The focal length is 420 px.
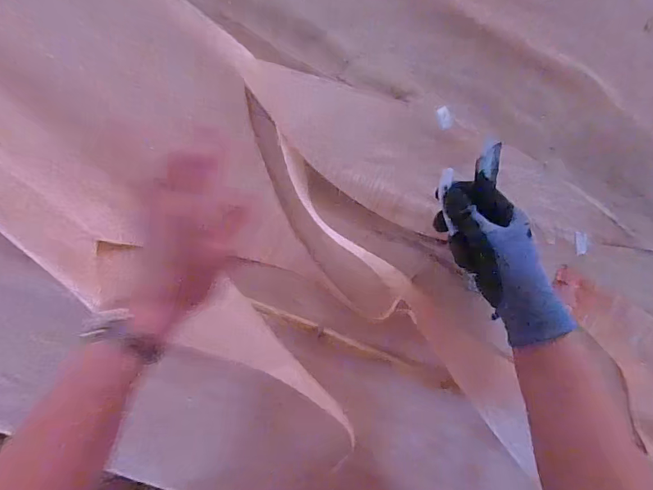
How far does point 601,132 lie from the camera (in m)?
0.470

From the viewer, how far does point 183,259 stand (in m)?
0.423

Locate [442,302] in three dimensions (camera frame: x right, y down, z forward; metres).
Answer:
(0.132, 0.065, 0.461)

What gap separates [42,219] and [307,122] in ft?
0.900

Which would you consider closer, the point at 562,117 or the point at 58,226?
the point at 58,226

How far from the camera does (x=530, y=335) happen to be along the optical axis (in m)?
0.377

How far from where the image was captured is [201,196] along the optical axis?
42.9 cm

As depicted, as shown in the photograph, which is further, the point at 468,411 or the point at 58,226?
the point at 468,411

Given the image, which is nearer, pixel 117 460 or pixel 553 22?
pixel 117 460

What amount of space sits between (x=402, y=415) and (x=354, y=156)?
1.000ft

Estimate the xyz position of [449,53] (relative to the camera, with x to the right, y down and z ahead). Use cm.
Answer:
(14.5, -22.5, 48.1)

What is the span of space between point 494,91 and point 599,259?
242 mm

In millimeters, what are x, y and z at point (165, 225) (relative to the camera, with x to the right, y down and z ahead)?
(-153, -19, 418)

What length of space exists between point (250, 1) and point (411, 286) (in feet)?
1.166

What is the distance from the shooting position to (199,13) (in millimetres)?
449

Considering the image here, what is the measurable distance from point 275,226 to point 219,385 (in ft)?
0.588

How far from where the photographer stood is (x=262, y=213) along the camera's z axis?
1.488 feet

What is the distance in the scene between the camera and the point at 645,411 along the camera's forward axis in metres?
0.484

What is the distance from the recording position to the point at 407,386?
0.473 metres

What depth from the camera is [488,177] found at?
394 millimetres
